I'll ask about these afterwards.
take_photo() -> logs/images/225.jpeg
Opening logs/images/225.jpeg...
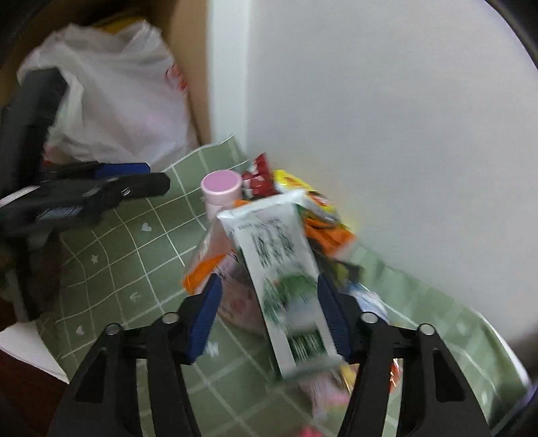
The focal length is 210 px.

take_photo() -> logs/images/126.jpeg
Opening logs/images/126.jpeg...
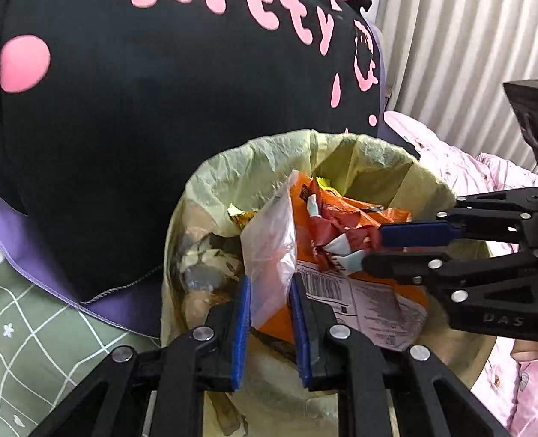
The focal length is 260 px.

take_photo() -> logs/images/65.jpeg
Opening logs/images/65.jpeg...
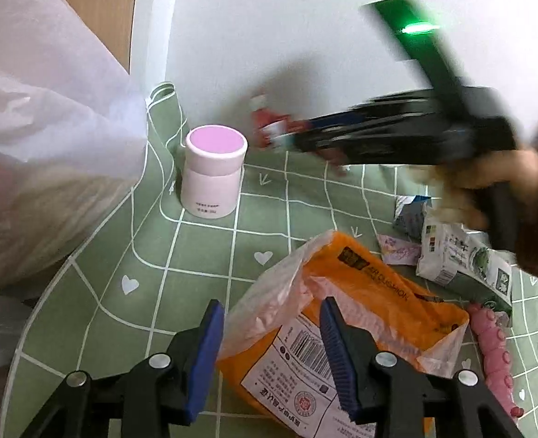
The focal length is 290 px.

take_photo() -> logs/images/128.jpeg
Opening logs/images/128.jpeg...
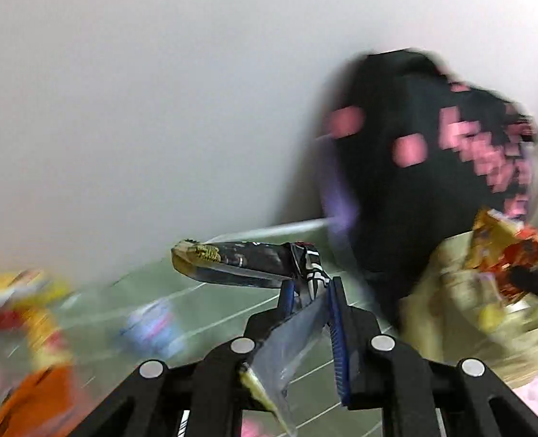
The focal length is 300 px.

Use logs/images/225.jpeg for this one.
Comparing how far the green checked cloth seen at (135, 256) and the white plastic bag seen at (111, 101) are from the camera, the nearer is the white plastic bag.
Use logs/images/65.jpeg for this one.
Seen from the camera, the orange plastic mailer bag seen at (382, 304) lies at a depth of 7.0 inches.
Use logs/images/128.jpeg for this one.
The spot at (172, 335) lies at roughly 12.1 inches from the camera.
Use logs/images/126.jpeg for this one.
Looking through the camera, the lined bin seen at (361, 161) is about 8.6 inches away.
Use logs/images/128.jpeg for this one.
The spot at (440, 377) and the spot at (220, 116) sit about 11.2 inches from each other.
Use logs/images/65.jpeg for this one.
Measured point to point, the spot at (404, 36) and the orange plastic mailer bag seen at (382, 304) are 6.7 inches apart.
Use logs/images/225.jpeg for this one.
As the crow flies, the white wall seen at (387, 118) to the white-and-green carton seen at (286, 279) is 6.5 inches.
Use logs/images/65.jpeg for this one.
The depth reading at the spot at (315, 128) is 8.1 inches.
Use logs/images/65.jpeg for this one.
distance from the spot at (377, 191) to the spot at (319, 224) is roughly 4.4 inches
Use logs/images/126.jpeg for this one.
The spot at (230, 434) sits 4.5 inches from the camera.
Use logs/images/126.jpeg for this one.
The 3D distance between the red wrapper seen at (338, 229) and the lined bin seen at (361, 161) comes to 3.4 inches.
